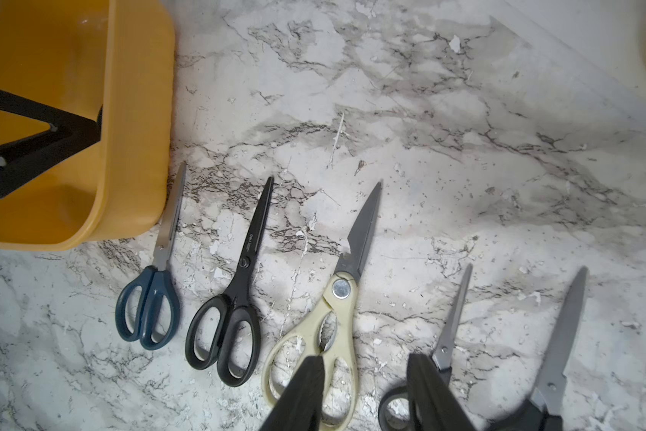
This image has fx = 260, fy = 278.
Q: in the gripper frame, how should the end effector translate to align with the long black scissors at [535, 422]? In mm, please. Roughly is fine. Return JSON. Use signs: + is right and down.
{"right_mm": 123, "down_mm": 107}
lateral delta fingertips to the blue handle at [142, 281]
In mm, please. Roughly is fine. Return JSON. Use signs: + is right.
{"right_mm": -210}
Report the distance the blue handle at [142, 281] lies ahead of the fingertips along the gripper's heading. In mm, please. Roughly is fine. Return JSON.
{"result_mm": 134}
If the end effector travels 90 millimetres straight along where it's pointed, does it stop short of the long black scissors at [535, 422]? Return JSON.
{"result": false}
